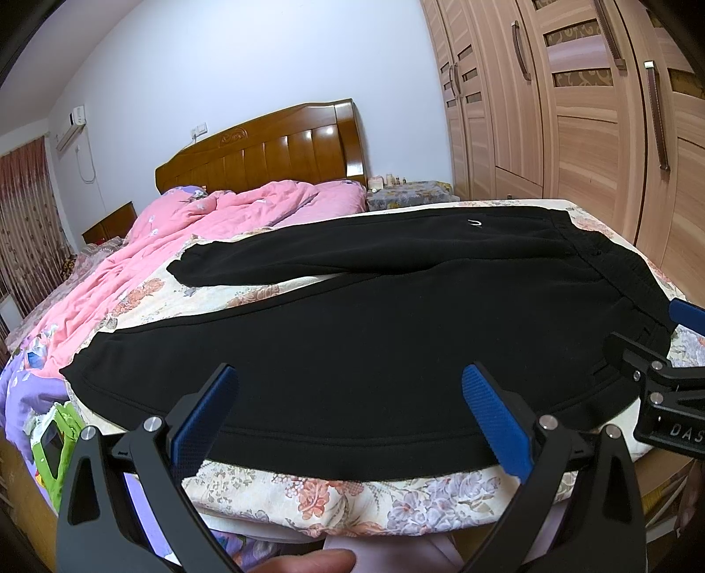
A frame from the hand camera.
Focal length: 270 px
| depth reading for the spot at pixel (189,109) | 5.0 feet |
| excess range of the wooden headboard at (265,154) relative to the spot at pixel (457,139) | 0.8 feet |
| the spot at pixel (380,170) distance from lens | 5.7 feet |
